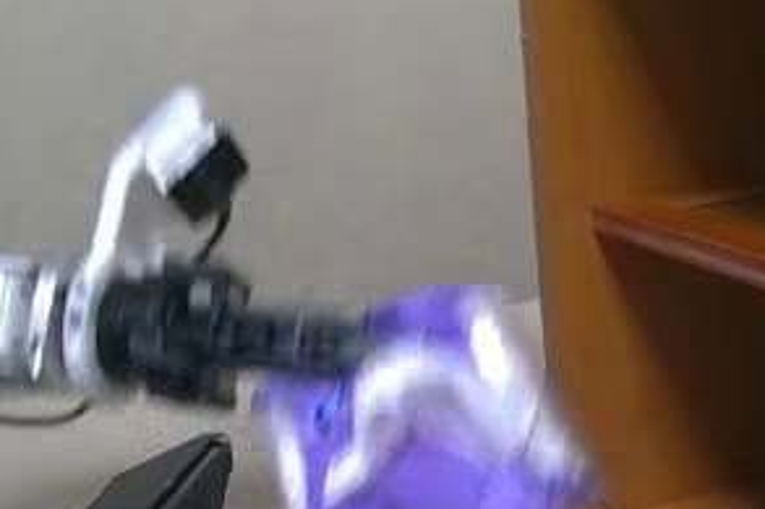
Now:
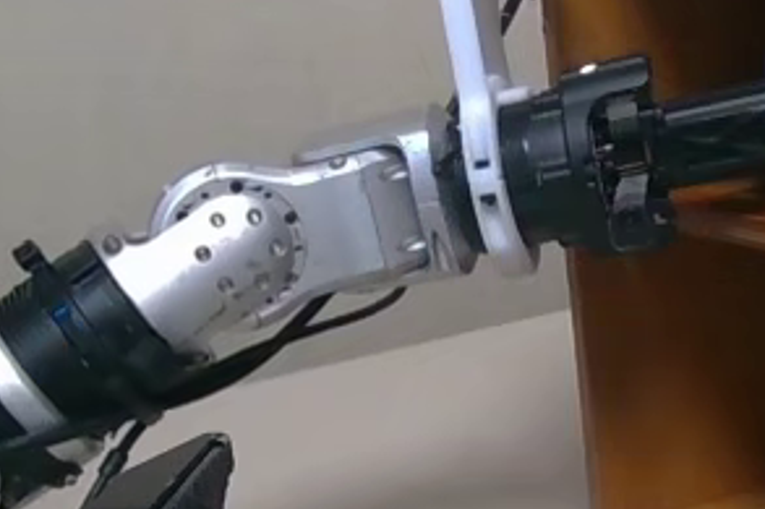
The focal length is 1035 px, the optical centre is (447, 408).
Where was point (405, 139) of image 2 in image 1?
moved
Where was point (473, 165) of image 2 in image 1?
moved
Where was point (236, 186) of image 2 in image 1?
moved
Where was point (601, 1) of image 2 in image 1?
[576, 16]
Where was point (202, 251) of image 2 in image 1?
moved
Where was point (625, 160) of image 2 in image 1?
moved
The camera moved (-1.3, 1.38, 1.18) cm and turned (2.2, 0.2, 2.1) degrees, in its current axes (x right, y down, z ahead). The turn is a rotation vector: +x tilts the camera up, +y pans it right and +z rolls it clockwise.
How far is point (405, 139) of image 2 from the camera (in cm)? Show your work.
Match in image 1: it moved, so can't triangulate
Depth ≈ 33.0 cm
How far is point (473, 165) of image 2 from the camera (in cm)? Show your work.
Match in image 1: it moved, so can't triangulate
Depth ≈ 32.3 cm
